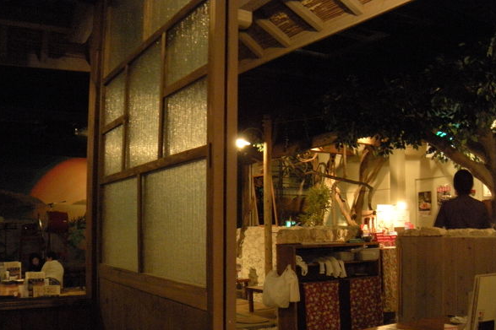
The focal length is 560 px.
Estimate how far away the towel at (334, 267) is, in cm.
550.0
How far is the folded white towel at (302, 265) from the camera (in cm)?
530.0
